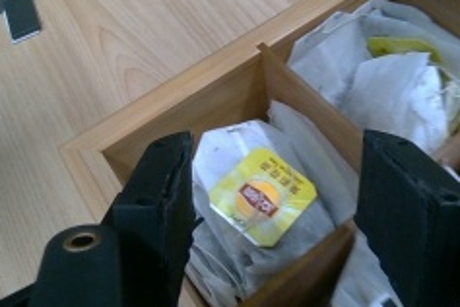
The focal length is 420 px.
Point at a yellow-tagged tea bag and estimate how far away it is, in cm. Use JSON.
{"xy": [262, 197], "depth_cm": 14.3}
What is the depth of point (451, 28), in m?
0.160
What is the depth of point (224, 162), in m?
0.151
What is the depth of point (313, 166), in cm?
15.0
